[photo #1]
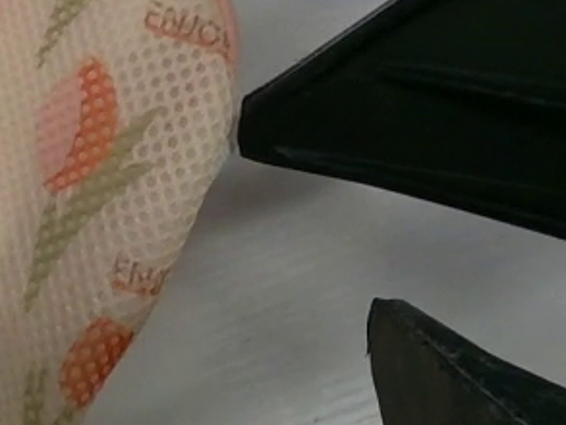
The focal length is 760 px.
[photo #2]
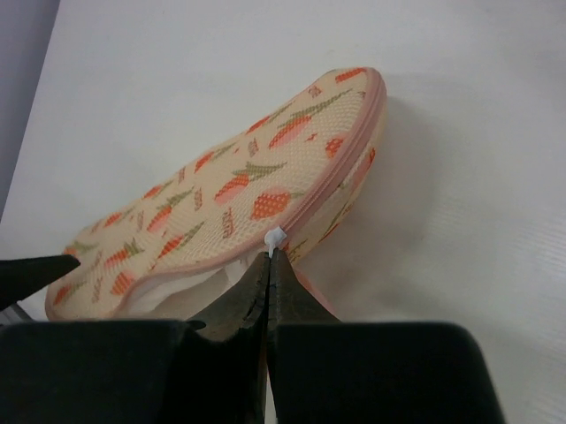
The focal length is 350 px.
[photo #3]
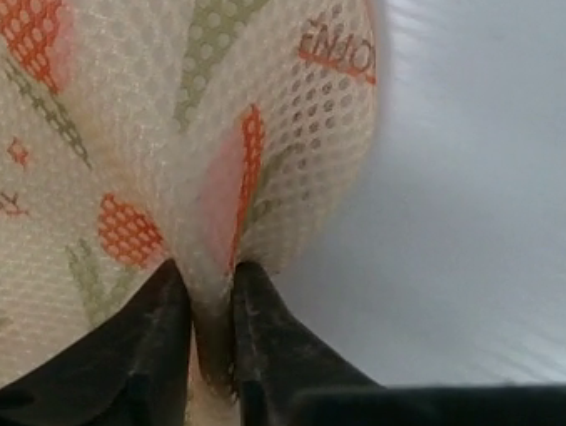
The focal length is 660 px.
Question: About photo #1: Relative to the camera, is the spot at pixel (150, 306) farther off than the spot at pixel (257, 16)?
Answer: nope

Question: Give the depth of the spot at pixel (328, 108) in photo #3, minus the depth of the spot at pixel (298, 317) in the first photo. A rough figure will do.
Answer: -124 mm

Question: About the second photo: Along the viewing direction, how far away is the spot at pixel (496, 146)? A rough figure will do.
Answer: 228 mm

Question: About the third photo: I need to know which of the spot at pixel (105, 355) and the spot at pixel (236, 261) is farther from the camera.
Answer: the spot at pixel (236, 261)

